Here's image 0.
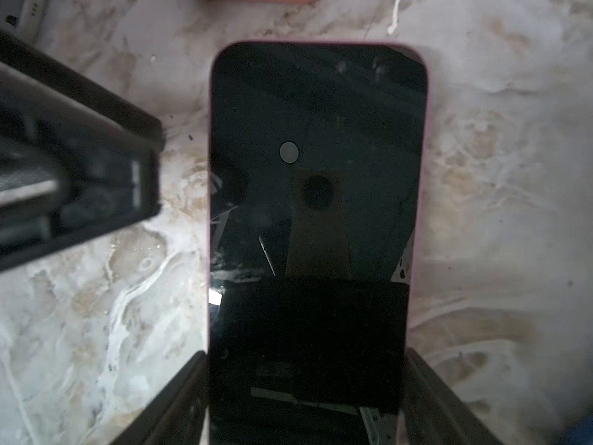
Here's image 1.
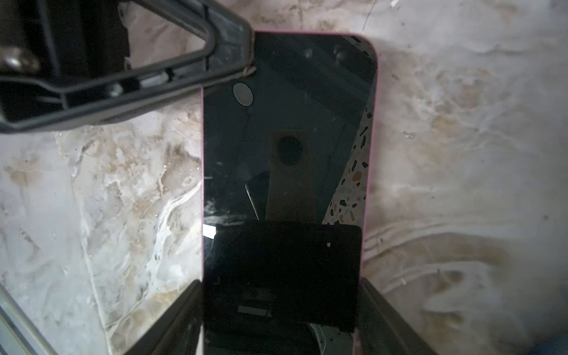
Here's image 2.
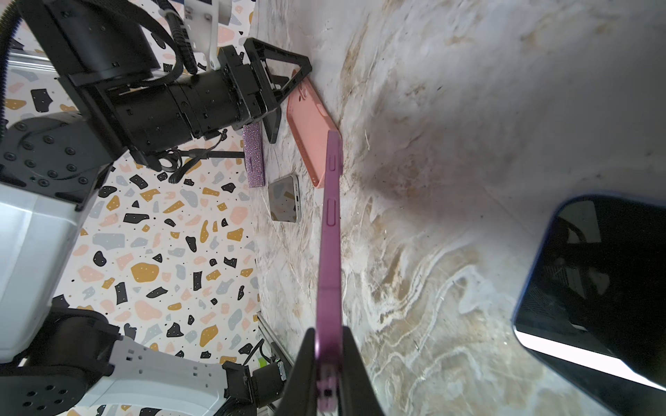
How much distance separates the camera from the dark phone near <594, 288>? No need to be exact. 84 millimeters.
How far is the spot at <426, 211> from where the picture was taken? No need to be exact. 158 millimeters.
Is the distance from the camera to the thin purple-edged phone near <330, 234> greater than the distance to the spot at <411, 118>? No.
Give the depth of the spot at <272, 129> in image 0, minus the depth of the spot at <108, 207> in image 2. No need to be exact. -564 millimeters.
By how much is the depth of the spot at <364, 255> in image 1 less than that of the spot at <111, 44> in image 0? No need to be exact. 30 millimeters.
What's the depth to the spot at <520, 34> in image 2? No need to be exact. 106 millimeters.
